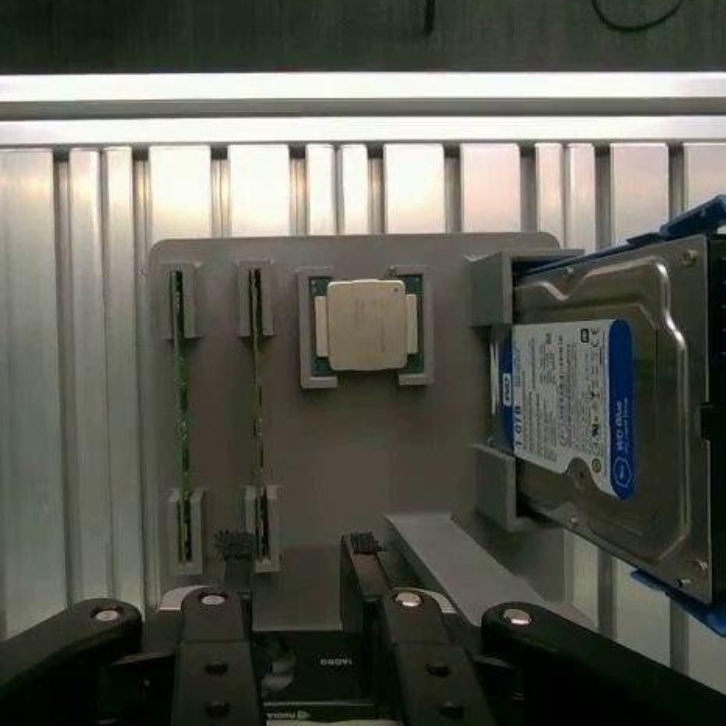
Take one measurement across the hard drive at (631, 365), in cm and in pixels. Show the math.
True size ≈ 10.2 cm
Edge pixels: (629, 246), (635, 566)
Size in pixels = √((635 − 629)² + (566 − 246)²) = 320 px
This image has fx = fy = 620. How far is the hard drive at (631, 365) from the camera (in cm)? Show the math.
Depth = focal length × true size ÷ size in pixels = 620 × 10.2 ÷ 320 = 19.8 cm
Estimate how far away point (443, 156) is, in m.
0.316
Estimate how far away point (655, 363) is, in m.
0.181
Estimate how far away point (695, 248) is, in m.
0.166
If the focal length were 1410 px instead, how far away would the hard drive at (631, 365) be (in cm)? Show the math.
Depth = focal length × true size ÷ size in pixels = 1410 × 10.2 ÷ 320 = 44.9 cm
